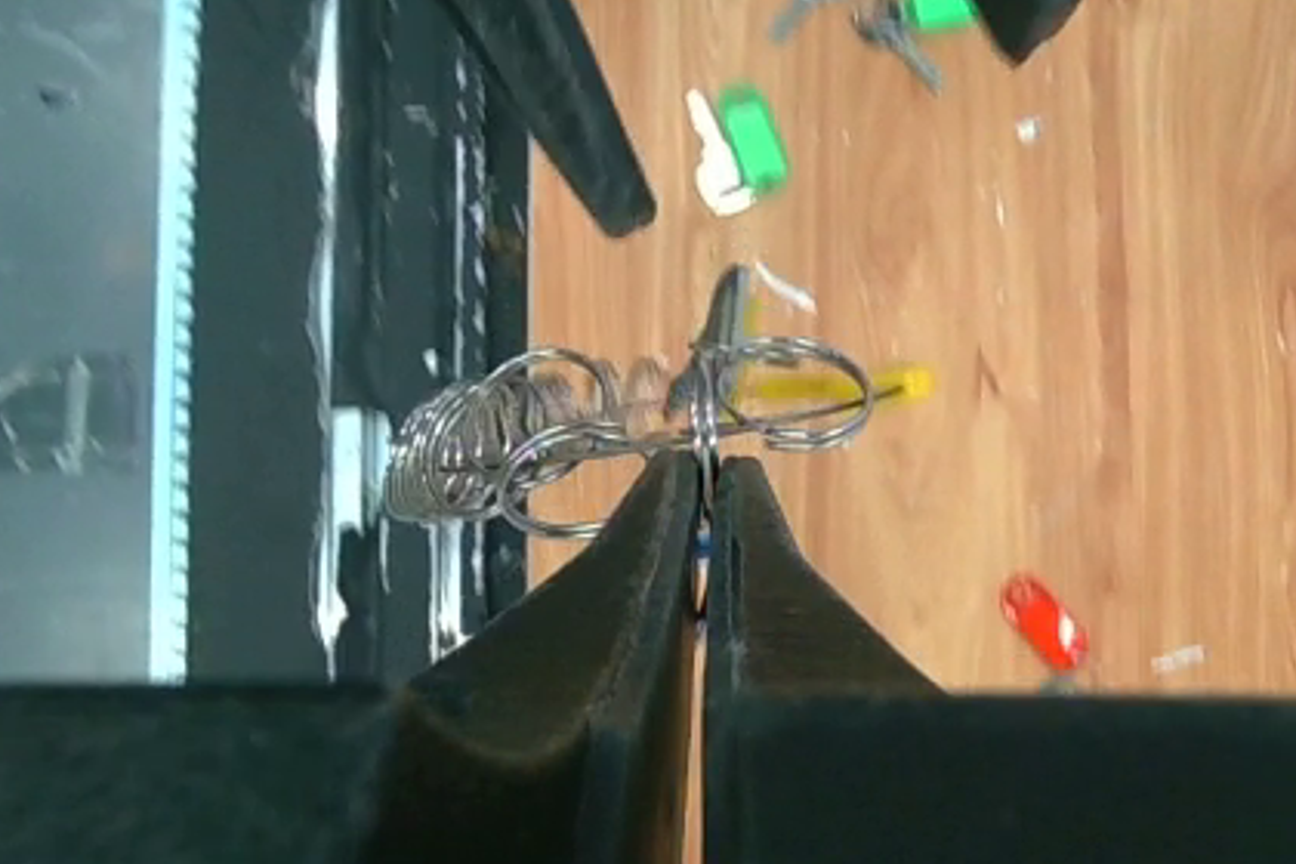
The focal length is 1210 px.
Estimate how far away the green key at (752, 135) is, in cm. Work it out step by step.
Physical size ≈ 5.0 cm
Endpoints: (733, 84), (773, 188)
Size in pixels = √((773 − 733)² + (188 − 84)²) = 111 px
Depth = focal length × physical size / size in pixels = 1210 × 5.0 / 111 = 54.5 cm
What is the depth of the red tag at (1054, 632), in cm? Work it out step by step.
Physical size ≈ 4.9 cm
Endpoints: (1005, 583), (1081, 660)
Size in pixels = √((1081 − 1005)² + (660 − 583)²) = 108 px
Depth = focal length × physical size / size in pixels = 1210 × 4.9 / 108 = 54.9 cm
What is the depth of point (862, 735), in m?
0.033
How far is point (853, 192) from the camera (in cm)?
53.8
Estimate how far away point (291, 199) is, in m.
0.494
